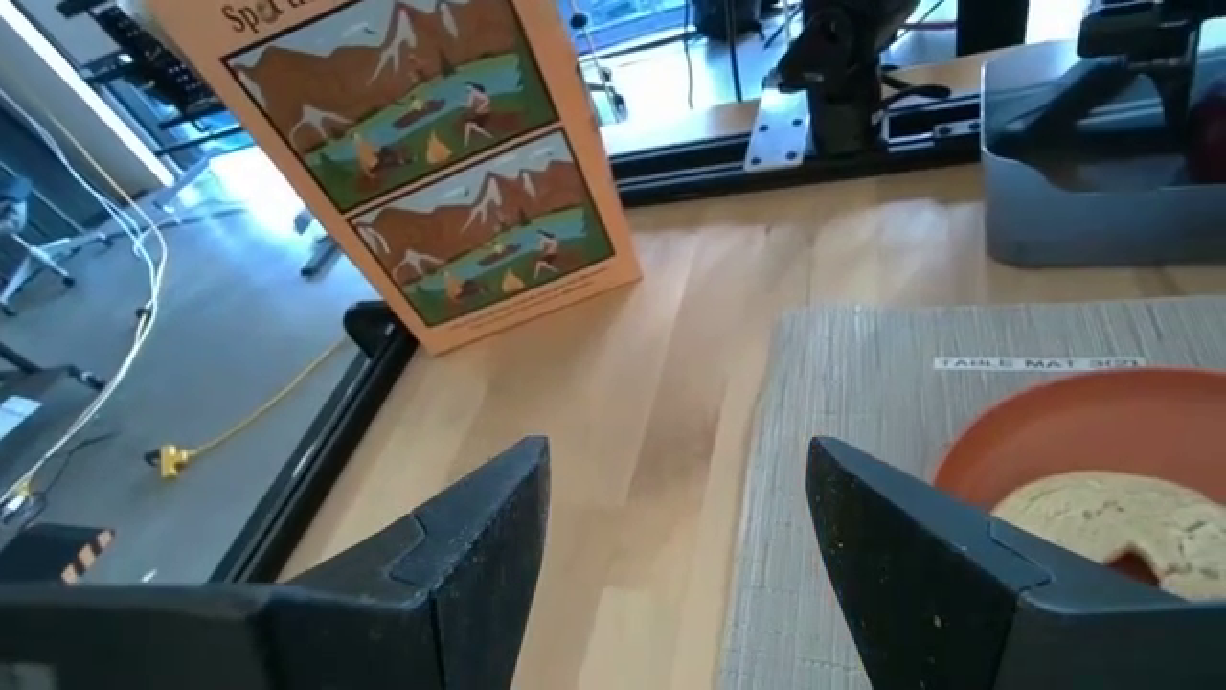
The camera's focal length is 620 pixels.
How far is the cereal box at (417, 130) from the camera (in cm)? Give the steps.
Physical size ≈ 20.0 cm
Edge pixels: (288, 179), (576, 71)
Size in the image = √((576 - 288)² + (179 - 71)²) = 308 px
Depth = focal length × physical size / size in the image = 620 × 20.0 / 308 = 40.3 cm
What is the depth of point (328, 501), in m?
0.455
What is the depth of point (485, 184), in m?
0.432
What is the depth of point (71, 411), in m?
2.556
